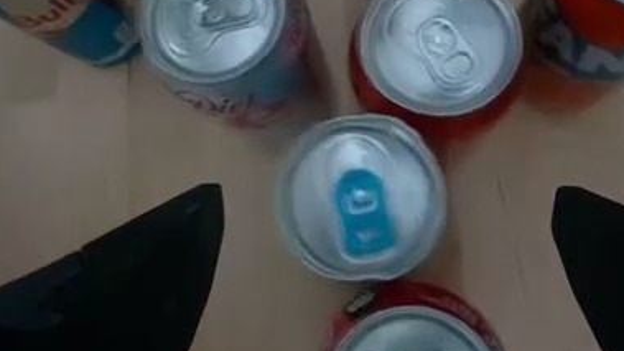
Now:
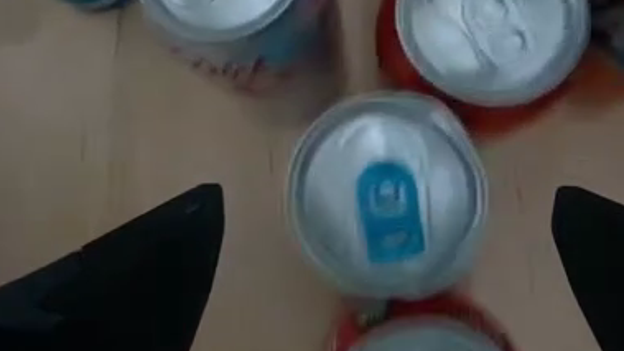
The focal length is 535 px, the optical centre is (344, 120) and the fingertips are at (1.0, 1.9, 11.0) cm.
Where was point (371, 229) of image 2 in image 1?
[348, 228]
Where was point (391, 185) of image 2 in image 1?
[363, 189]
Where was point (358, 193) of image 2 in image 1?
[336, 199]
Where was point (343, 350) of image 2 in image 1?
[339, 336]
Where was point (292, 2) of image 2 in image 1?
[274, 45]
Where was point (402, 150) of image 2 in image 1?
[371, 160]
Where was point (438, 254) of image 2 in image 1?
[404, 243]
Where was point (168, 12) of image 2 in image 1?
[171, 61]
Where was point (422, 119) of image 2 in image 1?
[386, 133]
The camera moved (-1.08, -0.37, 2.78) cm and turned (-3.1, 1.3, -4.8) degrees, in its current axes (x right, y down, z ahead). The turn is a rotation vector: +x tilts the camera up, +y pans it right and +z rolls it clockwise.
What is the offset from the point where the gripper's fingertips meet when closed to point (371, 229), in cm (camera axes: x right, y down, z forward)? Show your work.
Match in image 1: (348, 228)
Lens distortion: small
Corrected for the turn = (348, 228) rotated by (3.1, -1.3, 4.8) degrees = (328, 198)
Disparity in x = 328 − 371 = -43 px
Pixels from centre = 328 − 344 = -16 px
Depth = (focal length × move right − pixels from centre × move ahead) / disparity = (535 × (-1.08) − (-16) × 2.78) / (-43) = (-577.8 − (-44.48)) / (-43) = -533.32 / (-43) = 12.4 cm
Right of the camera = (x − centre x) × depth / focal length = (371 − 344) × 12.4 / 535 = 0.6 cm
Down from the camera = (y − centre y) × depth / focal length = (229 − 120) × 12.4 / 535 = 2.5 cm
From the fingertips = (right, down, depth) − fingertips = (0.6, 2.5, 12.4) − (1.0, 1.9, 11.0) = (-0.4, 0.6, 1.4) cm
If I closed now, would that point be between the fingertips? maybe
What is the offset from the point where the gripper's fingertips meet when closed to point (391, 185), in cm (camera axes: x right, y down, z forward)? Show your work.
Match in image 1: (363, 189)
Lens distortion: small
Corrected for the turn = (363, 189) rotated by (3.1, -1.3, 4.8) degrees = (346, 161)
Disparity in x = 346 − 391 = -45 px
Pixels from centre = 346 − 344 = 2 px
Depth = (focal length × move right − pixels from centre × move ahead) / disparity = (535 × (-1.08) − 2 × 2.78) / (-45) = (-577.8 − 5.56) / (-45) = -583.36 / (-45) = 13.0 cm
Right of the camera = (x − centre x) × depth / focal length = (391 − 344) × 13.0 / 535 = 1.1 cm
Down from the camera = (y − centre y) × depth / focal length = (185 − 120) × 13.0 / 535 = 1.6 cm
From the fingertips = (right, down, depth) − fingertips = (1.1, 1.6, 13.0) − (1.0, 1.9, 11.0) = (0.1, -0.3, 2.0) cm
If I closed now, would that point be between the fingertips? no
